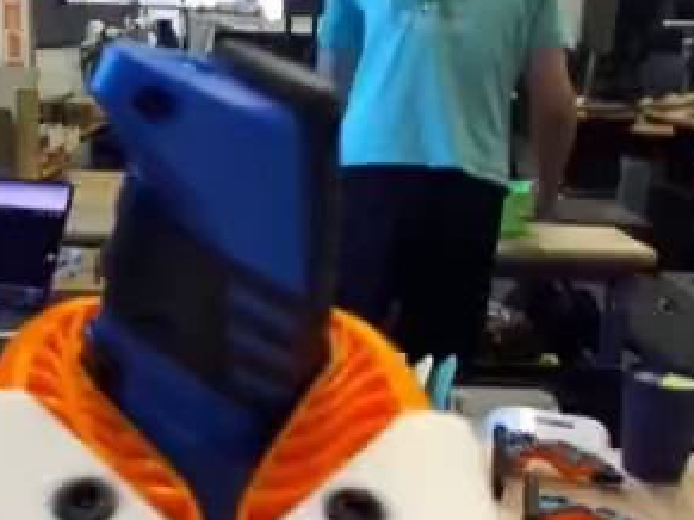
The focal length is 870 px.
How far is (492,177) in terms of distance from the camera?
173.0cm

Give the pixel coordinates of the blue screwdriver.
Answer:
(208, 299)

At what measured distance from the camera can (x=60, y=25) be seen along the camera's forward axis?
4.509 metres

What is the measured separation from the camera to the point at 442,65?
1669mm

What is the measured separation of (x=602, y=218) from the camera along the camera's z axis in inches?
111.66

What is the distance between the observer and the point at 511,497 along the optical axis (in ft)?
2.701

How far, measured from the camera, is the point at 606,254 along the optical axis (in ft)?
7.924

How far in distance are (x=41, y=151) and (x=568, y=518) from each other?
2022mm

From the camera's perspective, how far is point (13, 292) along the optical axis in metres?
1.006

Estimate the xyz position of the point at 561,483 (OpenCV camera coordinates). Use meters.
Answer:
(0.199, 0.212, 0.866)

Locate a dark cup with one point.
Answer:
(666,423)

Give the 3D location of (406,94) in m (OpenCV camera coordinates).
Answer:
(0.106, -0.310, 1.678)

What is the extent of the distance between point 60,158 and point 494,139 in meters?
1.352

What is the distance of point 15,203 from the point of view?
39.70 inches
